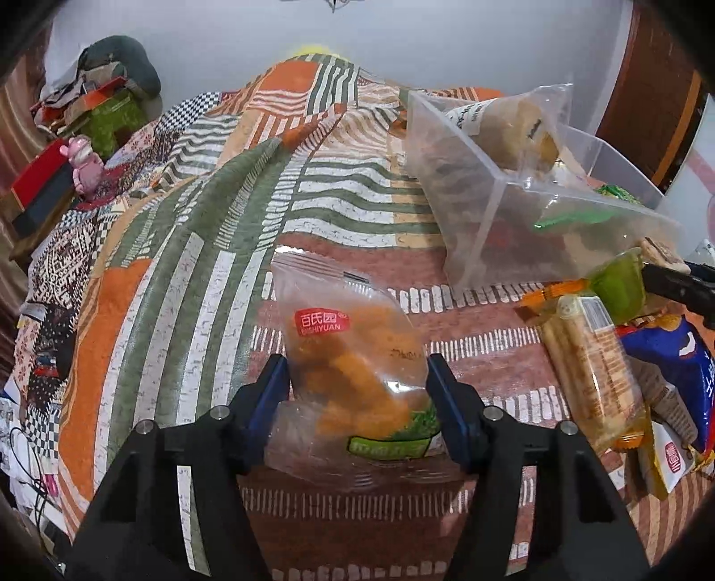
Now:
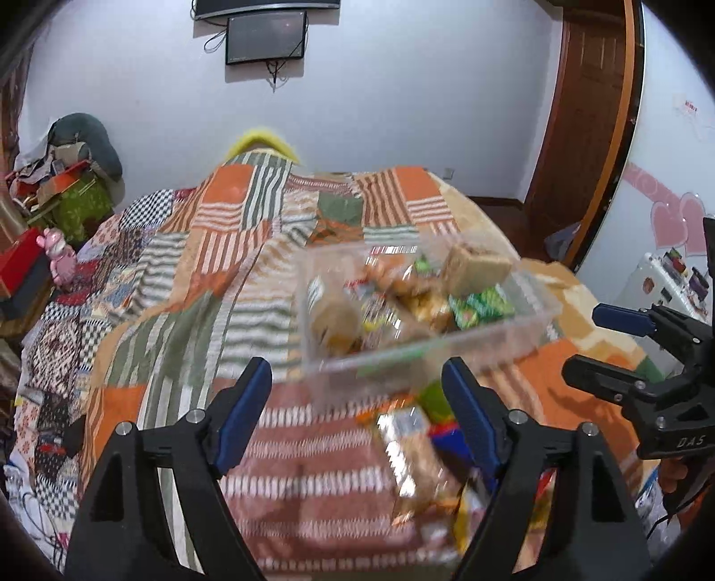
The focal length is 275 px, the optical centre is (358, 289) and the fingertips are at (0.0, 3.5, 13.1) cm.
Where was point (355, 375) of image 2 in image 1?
[535, 223]
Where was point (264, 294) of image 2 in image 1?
[352, 154]
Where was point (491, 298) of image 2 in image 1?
[625, 192]
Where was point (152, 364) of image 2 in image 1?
[176, 218]
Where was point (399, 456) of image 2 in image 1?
[599, 358]
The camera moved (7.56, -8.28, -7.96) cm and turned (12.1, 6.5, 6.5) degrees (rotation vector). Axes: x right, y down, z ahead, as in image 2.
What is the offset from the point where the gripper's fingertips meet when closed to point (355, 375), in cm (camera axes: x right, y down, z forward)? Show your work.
Match in image 1: (535, 223)
Lens distortion: too large to triangulate
Depth ≈ 19.8 cm
Right of the camera ≈ -0.2 cm
Down from the camera ≈ 6.4 cm
From the fingertips = (right, down, depth) - fingertips = (-0.2, 6.4, 19.8) - (0.0, 3.5, 13.1) = (-0.2, 2.9, 6.7) cm
Would the fingertips close on that exact spot? no
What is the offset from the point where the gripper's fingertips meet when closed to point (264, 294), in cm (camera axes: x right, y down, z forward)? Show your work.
Match in image 1: (352, 154)
Lens distortion: too large to triangulate
Depth ≈ 34.7 cm
Right of the camera ≈ -12.3 cm
Down from the camera ≈ 0.7 cm
From the fingertips = (right, down, depth) - fingertips = (-12.3, 0.7, 34.7) - (0.0, 3.5, 13.1) = (-12.3, -2.8, 21.6) cm
Would the fingertips close on that exact spot? no
